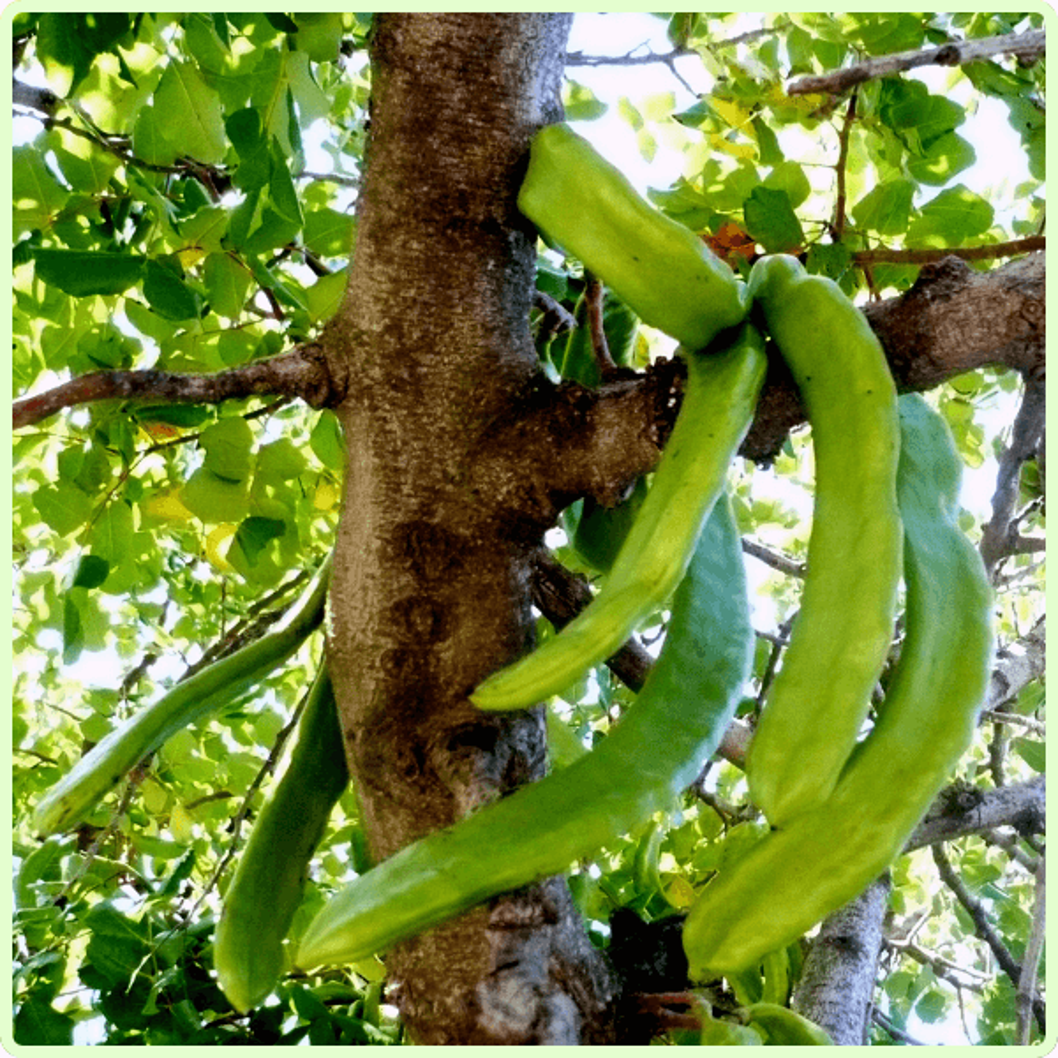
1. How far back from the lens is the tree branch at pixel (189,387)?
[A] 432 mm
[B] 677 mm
B
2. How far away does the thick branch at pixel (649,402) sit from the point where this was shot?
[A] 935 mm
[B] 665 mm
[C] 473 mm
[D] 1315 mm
B
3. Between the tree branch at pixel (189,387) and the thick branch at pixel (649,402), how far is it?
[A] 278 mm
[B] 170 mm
B
